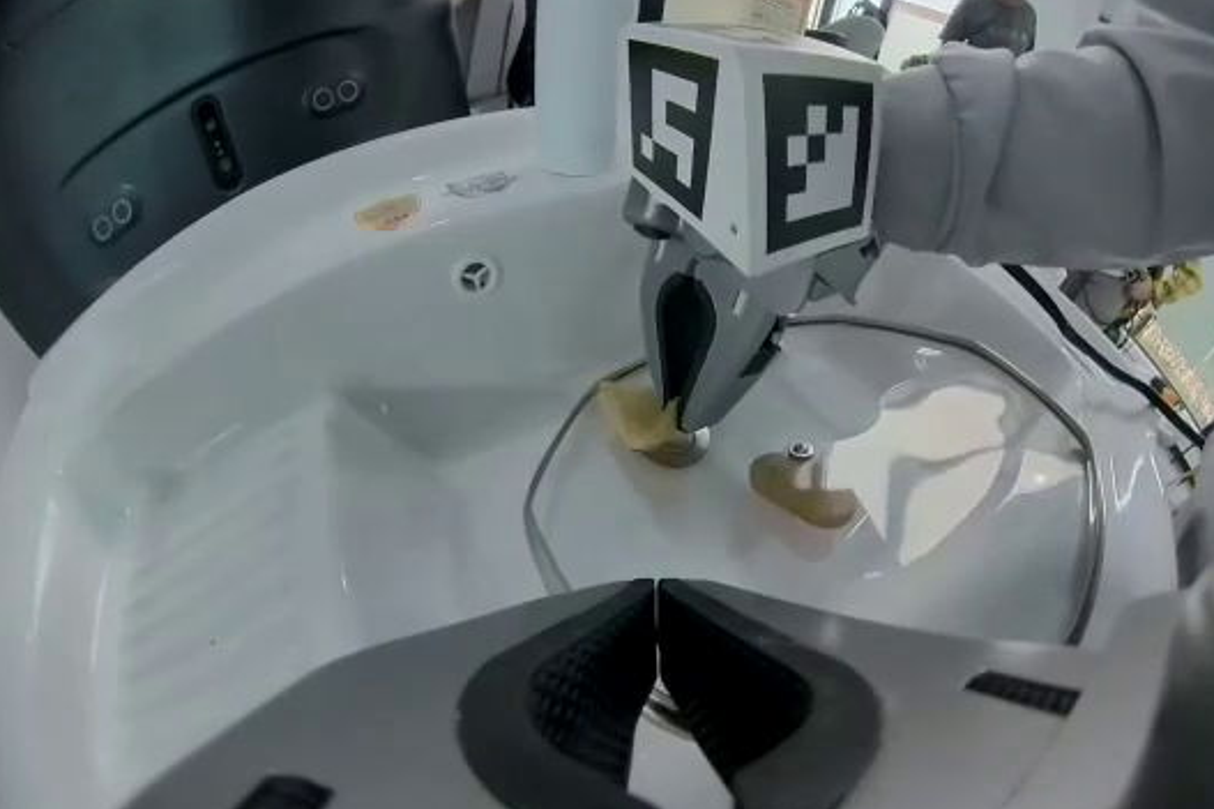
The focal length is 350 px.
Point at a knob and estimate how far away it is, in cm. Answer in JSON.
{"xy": [805, 487], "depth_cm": 19.3}
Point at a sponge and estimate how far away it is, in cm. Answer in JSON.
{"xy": [641, 420], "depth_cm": 22.0}
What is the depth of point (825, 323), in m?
0.300
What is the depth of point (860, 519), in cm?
22.4
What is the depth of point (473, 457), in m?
0.219
